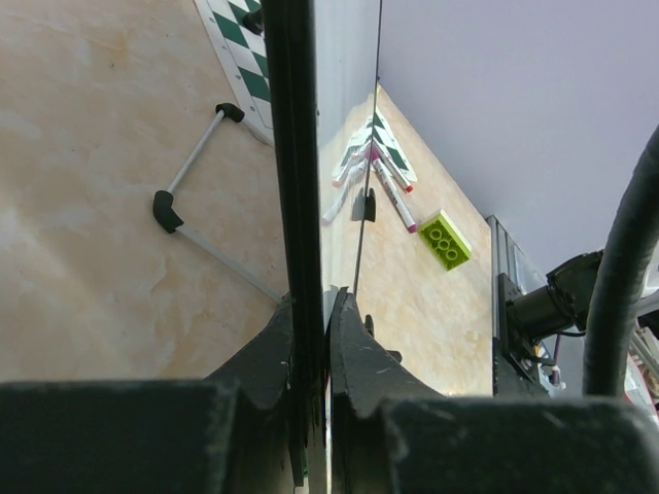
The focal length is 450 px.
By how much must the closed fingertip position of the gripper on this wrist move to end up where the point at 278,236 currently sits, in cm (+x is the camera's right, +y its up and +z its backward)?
(-3.3, 2.7, -18.2)

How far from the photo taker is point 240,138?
36.0 centimetres

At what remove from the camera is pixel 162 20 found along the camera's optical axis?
364mm

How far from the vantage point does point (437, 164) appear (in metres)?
0.783

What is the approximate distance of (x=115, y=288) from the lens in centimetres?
21.1

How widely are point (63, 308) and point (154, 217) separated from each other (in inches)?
3.09

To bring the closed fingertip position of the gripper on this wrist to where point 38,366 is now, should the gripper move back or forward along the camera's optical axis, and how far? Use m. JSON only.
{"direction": "forward", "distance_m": 0.021}

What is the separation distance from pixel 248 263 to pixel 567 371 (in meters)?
0.601

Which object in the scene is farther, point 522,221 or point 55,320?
point 522,221

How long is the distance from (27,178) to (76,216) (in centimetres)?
2.8

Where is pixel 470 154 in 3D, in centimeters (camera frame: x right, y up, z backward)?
(26.6, 17.5, -85.2)

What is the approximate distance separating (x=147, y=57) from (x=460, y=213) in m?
0.543

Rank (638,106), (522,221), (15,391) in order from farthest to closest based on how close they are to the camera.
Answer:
(522,221)
(638,106)
(15,391)

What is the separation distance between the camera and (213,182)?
30.8cm

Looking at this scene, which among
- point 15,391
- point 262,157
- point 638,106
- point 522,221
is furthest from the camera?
point 522,221

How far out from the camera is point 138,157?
0.266 meters

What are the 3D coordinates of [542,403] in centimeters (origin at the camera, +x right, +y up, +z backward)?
(1.6, -1.2, -3.4)

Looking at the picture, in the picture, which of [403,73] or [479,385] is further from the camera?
[403,73]

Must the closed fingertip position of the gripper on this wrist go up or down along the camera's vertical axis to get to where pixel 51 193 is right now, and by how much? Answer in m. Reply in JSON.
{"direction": "up", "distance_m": 0.045}

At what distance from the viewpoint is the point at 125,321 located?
0.207 meters

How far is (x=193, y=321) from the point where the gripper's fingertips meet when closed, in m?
0.112

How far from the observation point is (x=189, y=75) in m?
0.354

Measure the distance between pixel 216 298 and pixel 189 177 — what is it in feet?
0.291

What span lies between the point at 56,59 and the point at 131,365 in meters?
0.191

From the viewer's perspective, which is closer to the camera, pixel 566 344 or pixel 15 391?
pixel 15 391

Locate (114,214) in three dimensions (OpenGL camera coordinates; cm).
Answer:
(-11.5, 1.7, -23.3)

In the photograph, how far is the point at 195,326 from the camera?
0.771 ft
